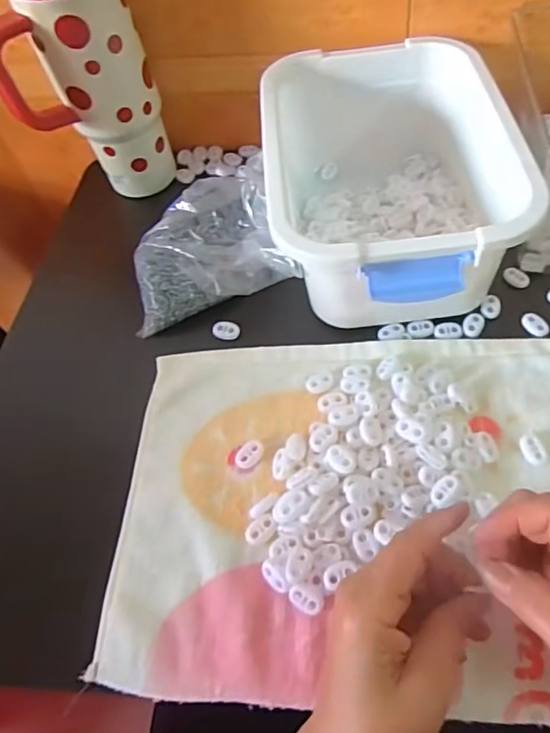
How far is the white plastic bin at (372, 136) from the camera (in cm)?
44.5
